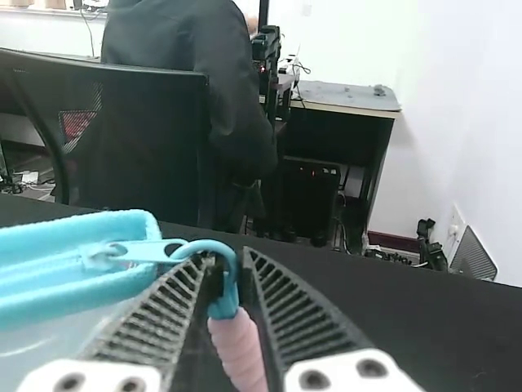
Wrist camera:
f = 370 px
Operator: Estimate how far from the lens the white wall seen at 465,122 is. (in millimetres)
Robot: 1305 mm.
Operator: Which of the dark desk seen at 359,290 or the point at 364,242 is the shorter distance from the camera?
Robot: The dark desk seen at 359,290.
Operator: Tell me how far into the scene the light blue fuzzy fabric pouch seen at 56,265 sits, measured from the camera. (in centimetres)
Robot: 12.2 cm.
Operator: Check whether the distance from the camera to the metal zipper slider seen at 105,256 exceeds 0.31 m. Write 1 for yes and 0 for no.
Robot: 0
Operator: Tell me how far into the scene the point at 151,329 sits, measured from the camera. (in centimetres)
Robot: 9.0 cm.
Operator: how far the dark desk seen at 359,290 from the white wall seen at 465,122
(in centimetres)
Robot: 117.9 cm.
